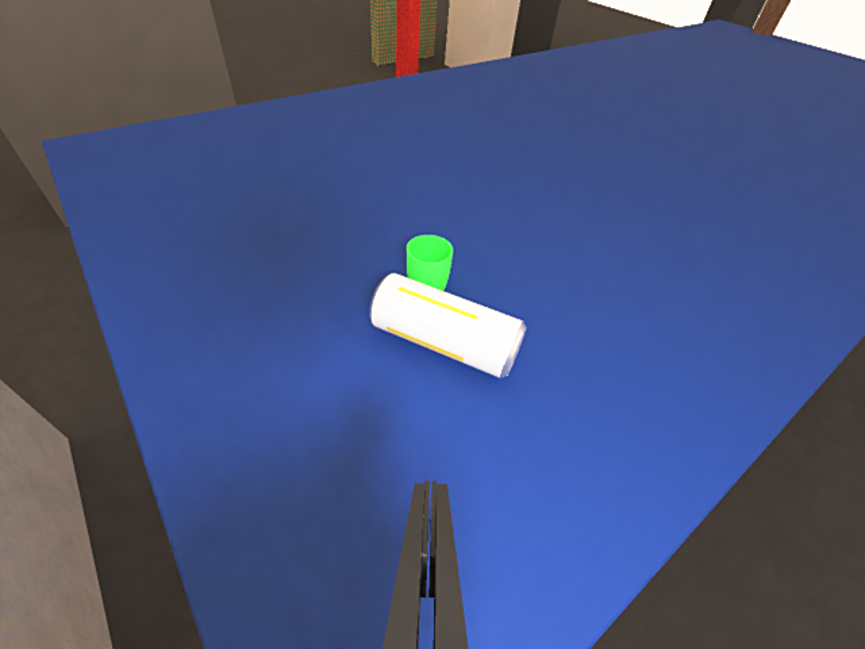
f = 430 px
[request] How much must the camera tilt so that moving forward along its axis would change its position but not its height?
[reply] 47°
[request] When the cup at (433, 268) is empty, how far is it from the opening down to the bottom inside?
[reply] 1.8 in
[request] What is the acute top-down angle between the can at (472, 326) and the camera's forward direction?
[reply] 69°
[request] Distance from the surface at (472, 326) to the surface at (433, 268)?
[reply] 3.2 in
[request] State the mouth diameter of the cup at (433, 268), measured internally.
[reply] 1.6 in
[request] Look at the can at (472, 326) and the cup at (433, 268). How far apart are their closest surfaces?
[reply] 0.5 in
